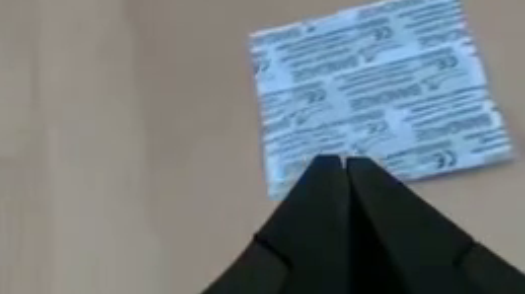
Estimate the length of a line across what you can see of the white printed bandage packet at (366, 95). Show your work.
Physical size ≈ 8.9 cm
Opposite edges: (262, 117), (482, 72)
Size in the image = √((482 − 262)² + (117 − 72)²) = 225 px
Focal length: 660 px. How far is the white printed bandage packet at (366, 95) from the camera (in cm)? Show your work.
Distance = focal length × physical size / size in the image = 660 × 8.9 / 225 = 26.1 cm
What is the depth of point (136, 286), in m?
0.248
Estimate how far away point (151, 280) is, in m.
0.248
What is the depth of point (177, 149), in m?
0.274
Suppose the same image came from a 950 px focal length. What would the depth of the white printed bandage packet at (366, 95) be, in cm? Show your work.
Distance = focal length × physical size / size in the image = 950 × 8.9 / 225 = 37.6 cm
